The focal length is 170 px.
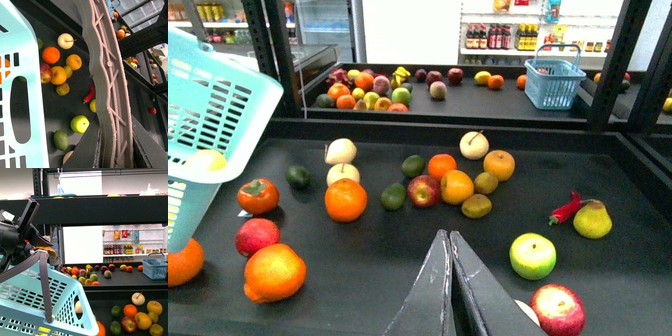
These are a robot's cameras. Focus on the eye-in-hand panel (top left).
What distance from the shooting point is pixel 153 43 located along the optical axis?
1.069m

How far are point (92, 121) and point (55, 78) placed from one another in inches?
24.93

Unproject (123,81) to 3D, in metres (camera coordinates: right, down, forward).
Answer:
(0.020, -0.001, 0.081)

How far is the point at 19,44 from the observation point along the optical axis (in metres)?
0.272

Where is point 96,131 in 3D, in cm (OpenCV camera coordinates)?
(0.5, 2.1, 7.3)

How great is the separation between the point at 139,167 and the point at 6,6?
0.750 ft

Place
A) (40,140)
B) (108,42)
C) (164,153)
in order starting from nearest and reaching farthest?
(164,153)
(108,42)
(40,140)

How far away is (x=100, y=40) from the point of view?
0.083 meters

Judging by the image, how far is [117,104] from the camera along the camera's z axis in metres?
0.078

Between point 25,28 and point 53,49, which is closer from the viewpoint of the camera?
point 25,28

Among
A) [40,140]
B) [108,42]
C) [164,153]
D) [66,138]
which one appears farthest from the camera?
[66,138]

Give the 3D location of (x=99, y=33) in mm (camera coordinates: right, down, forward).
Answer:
(8, -27, 86)

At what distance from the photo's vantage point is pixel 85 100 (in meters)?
0.858

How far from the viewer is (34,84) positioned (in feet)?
0.856

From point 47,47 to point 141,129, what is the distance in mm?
770

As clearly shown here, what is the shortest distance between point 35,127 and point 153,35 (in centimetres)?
99.5

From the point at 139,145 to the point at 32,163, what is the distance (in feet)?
0.693

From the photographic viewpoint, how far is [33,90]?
259mm

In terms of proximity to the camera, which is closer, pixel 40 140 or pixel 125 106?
pixel 125 106

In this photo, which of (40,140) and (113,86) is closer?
(113,86)

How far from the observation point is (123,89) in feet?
0.262

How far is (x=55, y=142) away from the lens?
62.1 centimetres

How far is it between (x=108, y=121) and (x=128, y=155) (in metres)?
0.017
